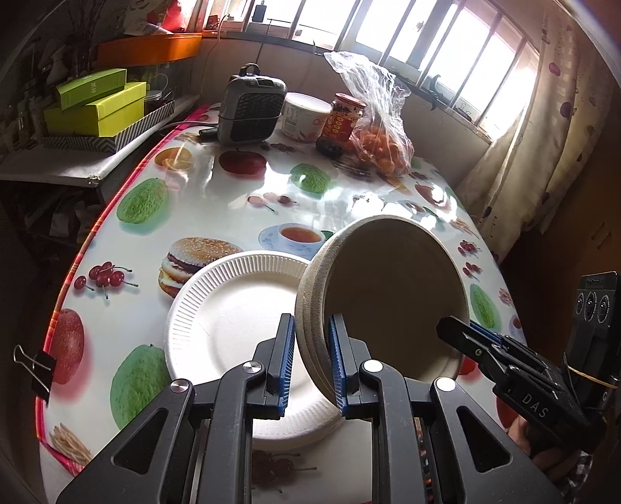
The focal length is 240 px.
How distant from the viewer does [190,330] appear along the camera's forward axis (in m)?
0.175

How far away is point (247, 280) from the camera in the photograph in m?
0.228

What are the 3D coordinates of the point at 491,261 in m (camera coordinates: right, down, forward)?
(0.422, 0.004, 0.432)

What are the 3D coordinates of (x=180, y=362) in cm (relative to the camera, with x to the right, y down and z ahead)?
(-9.7, 7.8, 15.0)

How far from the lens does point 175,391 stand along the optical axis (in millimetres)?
61

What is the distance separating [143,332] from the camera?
0.173 metres

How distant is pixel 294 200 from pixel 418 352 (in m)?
0.263

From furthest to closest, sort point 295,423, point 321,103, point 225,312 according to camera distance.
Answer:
1. point 321,103
2. point 225,312
3. point 295,423

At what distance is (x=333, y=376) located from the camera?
0.295 feet

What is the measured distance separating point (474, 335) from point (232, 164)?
1.276ft

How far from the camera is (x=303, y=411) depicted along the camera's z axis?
0.160 meters

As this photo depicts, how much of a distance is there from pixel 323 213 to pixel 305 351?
0.852ft

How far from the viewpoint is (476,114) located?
0.597m

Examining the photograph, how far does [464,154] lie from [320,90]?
56.7 centimetres

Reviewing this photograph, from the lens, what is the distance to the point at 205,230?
26.2 cm

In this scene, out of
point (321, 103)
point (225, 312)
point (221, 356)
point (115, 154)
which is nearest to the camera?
point (221, 356)

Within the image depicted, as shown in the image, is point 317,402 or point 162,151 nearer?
point 317,402

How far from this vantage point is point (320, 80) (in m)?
0.558

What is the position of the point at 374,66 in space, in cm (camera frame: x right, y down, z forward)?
(14.8, -43.9, 39.3)

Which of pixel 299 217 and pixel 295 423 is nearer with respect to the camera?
pixel 295 423

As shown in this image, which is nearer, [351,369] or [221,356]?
[351,369]

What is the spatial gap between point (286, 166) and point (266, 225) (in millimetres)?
154

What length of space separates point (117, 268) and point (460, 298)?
1.067 ft
